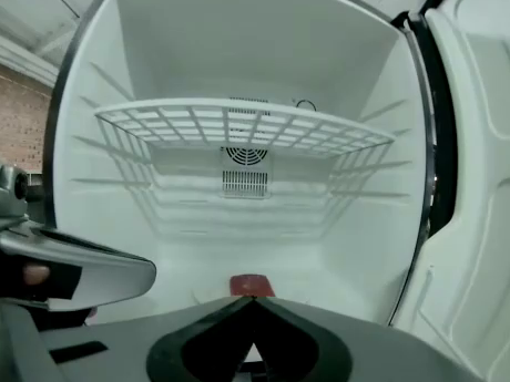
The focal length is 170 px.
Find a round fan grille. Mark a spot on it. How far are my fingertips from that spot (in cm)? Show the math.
Where the fingertips would meet: at (245, 292), depth ≈ 10.7 cm
Round fan grille: at (246, 156), depth ≈ 29.8 cm
Forward = object depth - fingertip depth = 29.8 - 10.7 = 19.1 cm
Right of the fingertips ≈ -1.0 cm
Down from the fingertips ≈ -15.7 cm
Distance = sqrt(forward^2 + right^2 + down^2) = sqrt(19.1^2 + (-1.0)^2 + (-15.7)^2) = 24.7 cm
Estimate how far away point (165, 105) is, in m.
0.130
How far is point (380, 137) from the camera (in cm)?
17.3
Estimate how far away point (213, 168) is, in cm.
30.6
